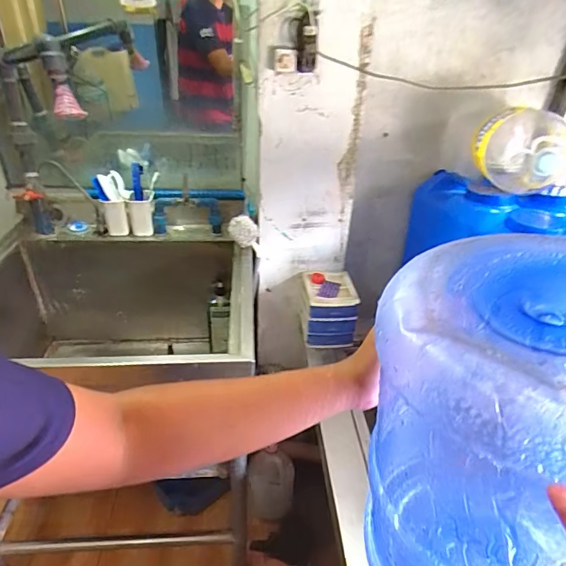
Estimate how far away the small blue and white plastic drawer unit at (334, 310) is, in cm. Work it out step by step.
Edge pixels: (330, 272), (330, 348)
Real size ~ 21.8 cm
Size in the image = 348 - 272 = 76 px
Focal length ~ 430 px
Depth = focal length * real size / size in the image = 430 * 21.8 / 76 = 123.3 cm
